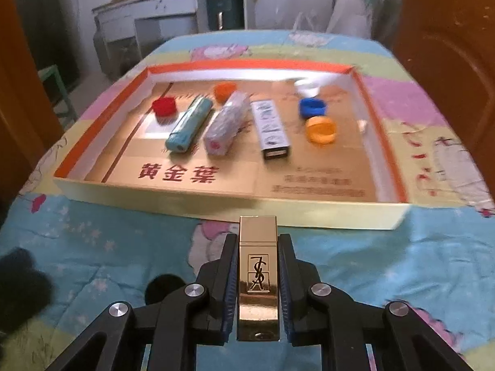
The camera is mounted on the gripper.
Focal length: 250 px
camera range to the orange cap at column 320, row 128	23.4 cm
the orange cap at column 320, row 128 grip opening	3.0 cm
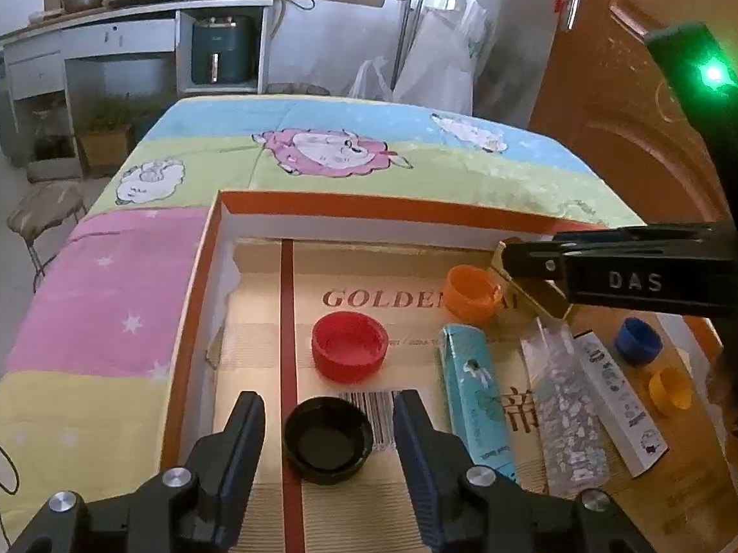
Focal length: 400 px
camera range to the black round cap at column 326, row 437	13.4 cm
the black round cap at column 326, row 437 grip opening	3.1 cm
